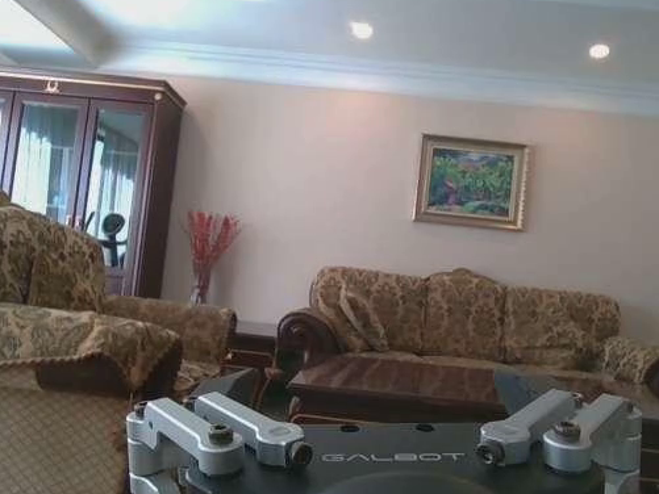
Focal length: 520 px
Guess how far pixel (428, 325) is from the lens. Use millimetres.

It's roughly 3235 mm from the lens.

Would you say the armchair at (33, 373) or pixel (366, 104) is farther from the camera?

It's pixel (366, 104).

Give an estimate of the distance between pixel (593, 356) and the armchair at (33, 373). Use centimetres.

Estimated: 288.6 cm.

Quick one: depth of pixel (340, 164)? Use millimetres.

3664 mm from the camera.

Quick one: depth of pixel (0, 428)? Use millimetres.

1398 mm from the camera.

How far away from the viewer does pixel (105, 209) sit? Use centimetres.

Close to 336.8 cm.

